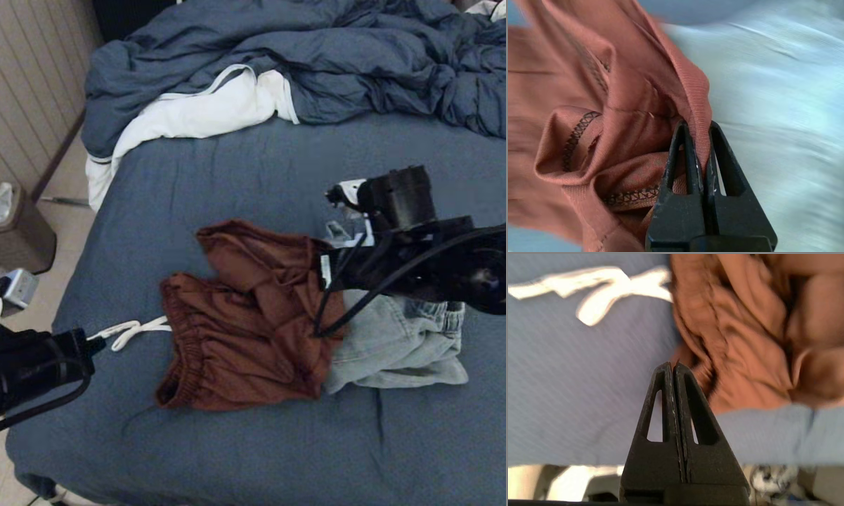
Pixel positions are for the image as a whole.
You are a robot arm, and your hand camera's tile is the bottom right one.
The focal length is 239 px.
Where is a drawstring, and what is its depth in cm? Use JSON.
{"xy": [597, 305], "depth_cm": 23.8}
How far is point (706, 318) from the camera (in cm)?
25.1
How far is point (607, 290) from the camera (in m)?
0.238
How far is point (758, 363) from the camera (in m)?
0.271
